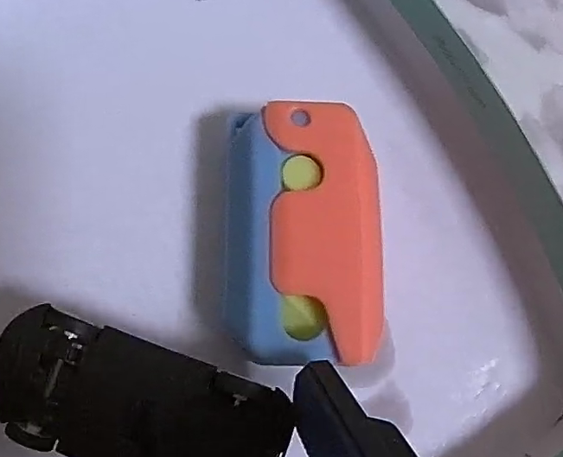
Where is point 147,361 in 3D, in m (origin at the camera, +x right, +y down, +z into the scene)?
(-0.031, 0.032, 0.120)

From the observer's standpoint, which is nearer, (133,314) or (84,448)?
(84,448)

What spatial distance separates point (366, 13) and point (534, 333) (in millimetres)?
121

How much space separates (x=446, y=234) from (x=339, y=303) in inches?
2.04

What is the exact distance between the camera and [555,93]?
18.7 centimetres

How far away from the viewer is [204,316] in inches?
5.78

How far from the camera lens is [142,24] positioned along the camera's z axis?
167mm

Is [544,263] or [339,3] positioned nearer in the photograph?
[544,263]

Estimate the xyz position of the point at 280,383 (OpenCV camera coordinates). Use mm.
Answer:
(1, 43, 145)

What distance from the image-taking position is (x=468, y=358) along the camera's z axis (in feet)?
0.510

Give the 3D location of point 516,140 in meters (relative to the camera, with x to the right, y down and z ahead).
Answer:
(0.072, -0.025, 0.147)

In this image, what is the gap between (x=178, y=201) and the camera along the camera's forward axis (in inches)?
6.05

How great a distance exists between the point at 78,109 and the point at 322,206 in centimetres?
8.3

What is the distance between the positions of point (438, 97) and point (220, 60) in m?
0.073

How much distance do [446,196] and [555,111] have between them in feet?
0.221

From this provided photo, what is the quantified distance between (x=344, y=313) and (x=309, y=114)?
53 millimetres

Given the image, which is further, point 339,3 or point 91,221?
point 339,3

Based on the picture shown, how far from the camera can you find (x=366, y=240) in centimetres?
13.7

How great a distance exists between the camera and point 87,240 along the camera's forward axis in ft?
0.483

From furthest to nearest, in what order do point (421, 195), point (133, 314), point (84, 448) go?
point (421, 195)
point (133, 314)
point (84, 448)

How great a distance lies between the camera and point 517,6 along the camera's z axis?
19.6cm

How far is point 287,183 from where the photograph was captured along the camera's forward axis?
13.8cm

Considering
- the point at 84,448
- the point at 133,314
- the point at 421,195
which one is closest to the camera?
the point at 84,448
